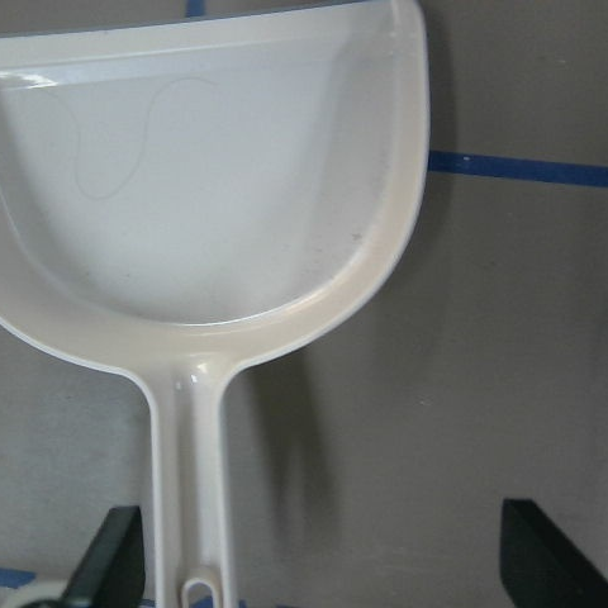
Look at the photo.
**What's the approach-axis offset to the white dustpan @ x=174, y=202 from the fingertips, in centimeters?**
13.4cm

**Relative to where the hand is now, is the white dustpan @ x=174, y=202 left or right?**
left

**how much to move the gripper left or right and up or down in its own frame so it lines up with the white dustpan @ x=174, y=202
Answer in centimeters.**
left: 6.0cm, then up: 9.3cm

